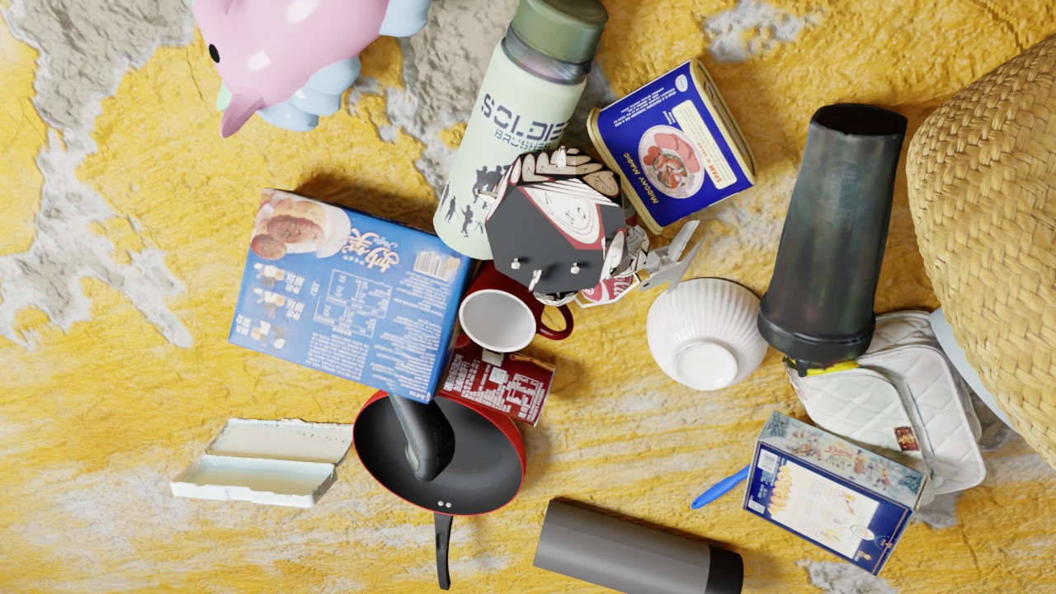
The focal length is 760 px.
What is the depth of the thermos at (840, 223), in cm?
61.2
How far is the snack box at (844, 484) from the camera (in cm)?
74.1
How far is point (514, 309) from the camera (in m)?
0.684
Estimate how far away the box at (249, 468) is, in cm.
93.0
